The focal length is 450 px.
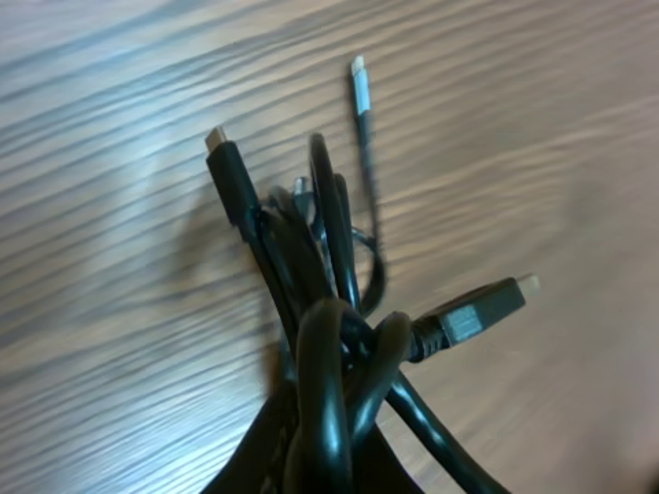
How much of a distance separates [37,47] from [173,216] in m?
0.08

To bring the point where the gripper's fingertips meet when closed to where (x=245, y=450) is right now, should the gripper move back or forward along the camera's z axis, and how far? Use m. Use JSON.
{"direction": "back", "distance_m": 0.031}

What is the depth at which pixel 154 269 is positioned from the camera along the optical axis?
7.87 inches

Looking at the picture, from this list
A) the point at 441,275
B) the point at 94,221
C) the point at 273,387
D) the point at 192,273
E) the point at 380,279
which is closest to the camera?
the point at 94,221

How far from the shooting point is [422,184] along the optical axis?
0.27m

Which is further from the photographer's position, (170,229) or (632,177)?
(632,177)

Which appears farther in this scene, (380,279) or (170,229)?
(380,279)

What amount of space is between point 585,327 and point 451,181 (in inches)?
7.38

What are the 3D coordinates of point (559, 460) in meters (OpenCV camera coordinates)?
(0.187, 0.173, 0.362)

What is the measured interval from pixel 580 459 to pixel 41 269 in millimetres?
419

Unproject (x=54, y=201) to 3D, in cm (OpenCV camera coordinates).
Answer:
(-11.2, -1.9, 17.9)

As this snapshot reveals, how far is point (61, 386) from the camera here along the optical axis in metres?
0.19

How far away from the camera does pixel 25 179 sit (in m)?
0.17

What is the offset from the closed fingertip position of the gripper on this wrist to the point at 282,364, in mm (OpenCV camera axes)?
(-23, 28, 139)

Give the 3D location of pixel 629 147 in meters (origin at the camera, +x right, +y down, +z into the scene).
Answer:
(0.246, -0.082, 0.366)

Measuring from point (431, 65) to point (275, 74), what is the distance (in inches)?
3.94

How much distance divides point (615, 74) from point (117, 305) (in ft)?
1.27

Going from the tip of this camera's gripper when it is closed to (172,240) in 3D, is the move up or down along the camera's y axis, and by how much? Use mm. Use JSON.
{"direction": "up", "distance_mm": 37}

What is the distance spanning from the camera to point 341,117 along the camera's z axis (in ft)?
0.78

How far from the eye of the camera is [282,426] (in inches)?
2.82

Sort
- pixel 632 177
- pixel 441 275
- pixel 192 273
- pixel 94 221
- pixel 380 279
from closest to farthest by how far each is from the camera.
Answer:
1. pixel 94 221
2. pixel 192 273
3. pixel 380 279
4. pixel 441 275
5. pixel 632 177

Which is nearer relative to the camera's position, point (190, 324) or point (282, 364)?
point (190, 324)

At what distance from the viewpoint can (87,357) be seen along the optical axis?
190 millimetres

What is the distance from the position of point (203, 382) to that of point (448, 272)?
0.526 ft

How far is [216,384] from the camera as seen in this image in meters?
0.22

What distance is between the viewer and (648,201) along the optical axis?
387 millimetres

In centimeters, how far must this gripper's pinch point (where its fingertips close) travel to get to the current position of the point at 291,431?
2.5
